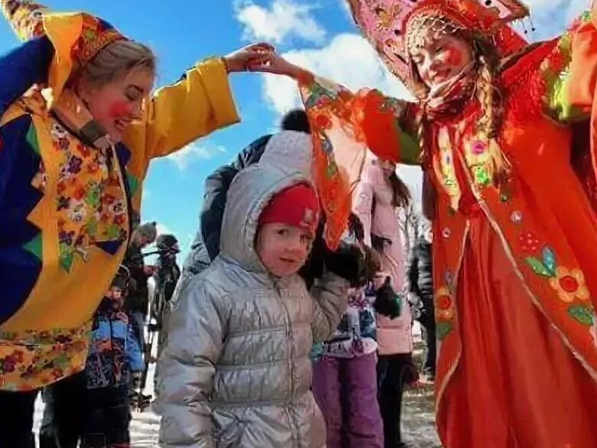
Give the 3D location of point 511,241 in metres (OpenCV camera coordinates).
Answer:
(0.61, 0.05, 1.93)

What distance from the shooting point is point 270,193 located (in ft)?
6.91

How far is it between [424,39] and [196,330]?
3.86ft

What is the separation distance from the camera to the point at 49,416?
341 cm

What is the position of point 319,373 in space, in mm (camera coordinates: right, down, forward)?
(100, 704, 3175)

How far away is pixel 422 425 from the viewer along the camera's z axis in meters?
5.21

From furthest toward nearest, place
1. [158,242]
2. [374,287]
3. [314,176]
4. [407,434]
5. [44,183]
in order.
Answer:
1. [158,242]
2. [407,434]
3. [374,287]
4. [314,176]
5. [44,183]

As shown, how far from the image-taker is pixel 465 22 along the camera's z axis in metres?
2.17

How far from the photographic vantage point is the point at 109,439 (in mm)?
4086

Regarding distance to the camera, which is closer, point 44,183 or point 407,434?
point 44,183

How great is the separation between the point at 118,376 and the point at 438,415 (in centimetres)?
240

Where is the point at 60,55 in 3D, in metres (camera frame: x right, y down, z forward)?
(-0.63, -0.44, 1.72)

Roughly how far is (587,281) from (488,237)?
0.29 m

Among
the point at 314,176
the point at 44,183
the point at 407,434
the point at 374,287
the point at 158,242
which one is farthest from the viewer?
the point at 158,242

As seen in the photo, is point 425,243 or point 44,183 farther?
point 425,243

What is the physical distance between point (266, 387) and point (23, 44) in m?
1.18

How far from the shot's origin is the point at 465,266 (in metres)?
2.07

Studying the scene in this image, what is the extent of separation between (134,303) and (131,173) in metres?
4.04

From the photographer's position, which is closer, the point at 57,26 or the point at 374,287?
the point at 57,26

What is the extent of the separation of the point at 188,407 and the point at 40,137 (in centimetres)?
84

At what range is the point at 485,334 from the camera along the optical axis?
2.00 meters

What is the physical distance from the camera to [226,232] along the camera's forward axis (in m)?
2.16

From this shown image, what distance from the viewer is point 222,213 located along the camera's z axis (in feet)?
7.47
